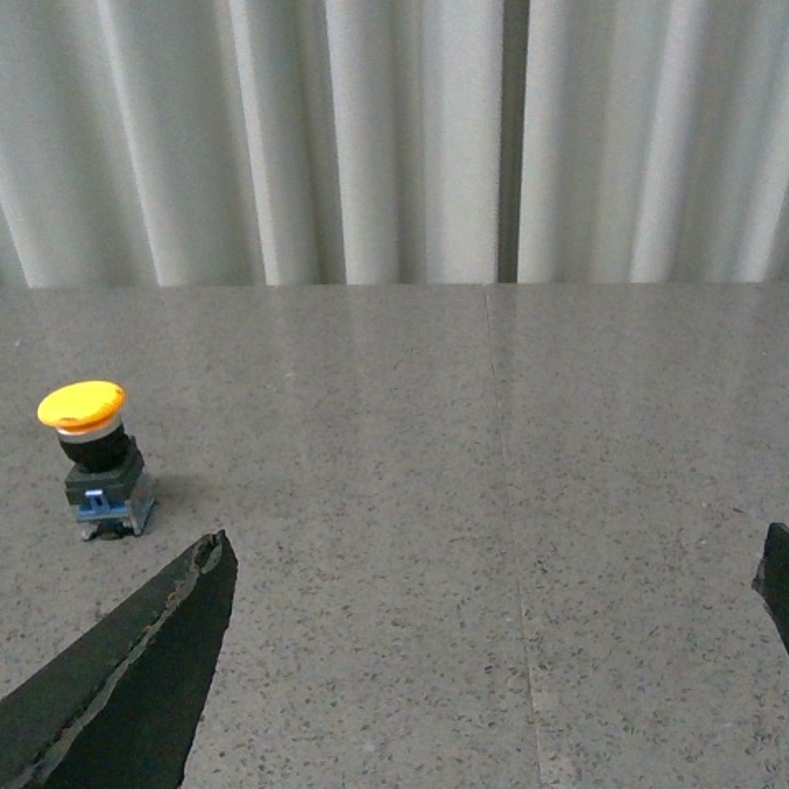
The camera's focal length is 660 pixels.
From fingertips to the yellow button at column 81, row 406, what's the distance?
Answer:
About 27.1 cm
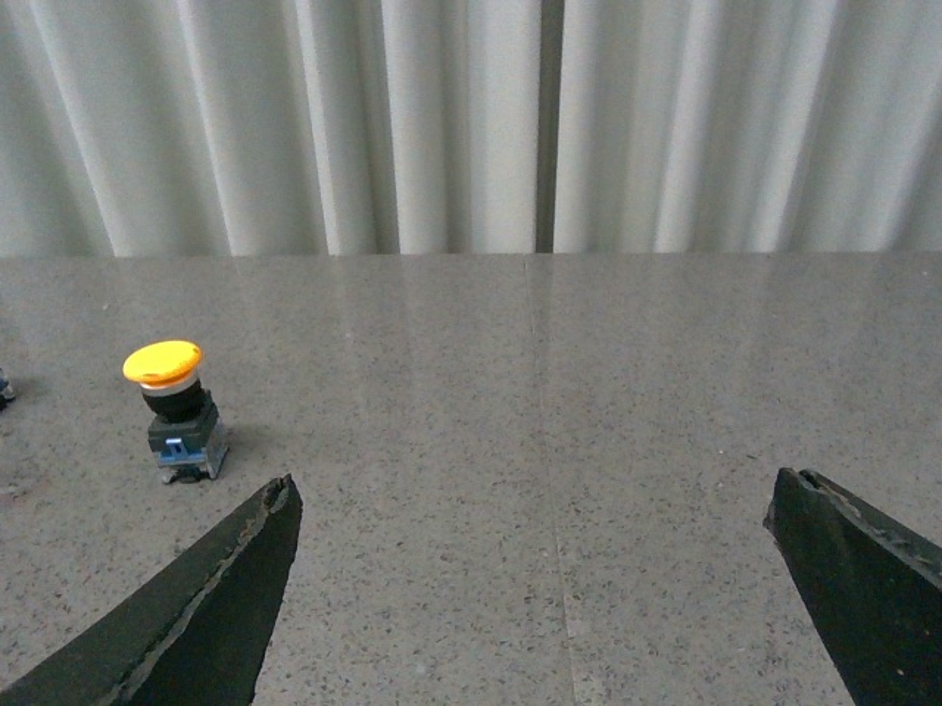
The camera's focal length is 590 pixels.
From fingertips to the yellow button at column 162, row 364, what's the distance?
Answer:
About 27.1 cm
